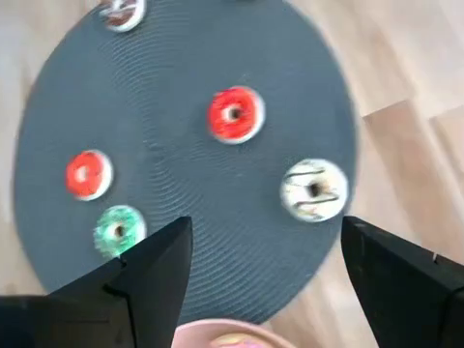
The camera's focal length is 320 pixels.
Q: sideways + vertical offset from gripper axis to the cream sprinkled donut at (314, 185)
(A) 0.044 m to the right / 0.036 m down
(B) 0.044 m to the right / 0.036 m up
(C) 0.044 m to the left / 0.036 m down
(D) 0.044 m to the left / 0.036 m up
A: (A) 0.044 m to the right / 0.036 m down
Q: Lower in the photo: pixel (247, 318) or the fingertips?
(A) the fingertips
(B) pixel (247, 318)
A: (B) pixel (247, 318)
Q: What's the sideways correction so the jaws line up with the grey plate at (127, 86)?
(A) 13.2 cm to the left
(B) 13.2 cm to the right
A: (A) 13.2 cm to the left
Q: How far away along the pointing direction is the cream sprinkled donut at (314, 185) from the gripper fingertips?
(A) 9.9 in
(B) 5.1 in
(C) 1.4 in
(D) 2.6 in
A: (B) 5.1 in
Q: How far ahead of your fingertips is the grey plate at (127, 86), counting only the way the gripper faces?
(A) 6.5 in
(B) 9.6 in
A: (B) 9.6 in
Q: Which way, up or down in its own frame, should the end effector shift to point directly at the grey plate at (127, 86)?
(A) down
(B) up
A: (B) up
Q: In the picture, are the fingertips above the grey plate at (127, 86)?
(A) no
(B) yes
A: (A) no
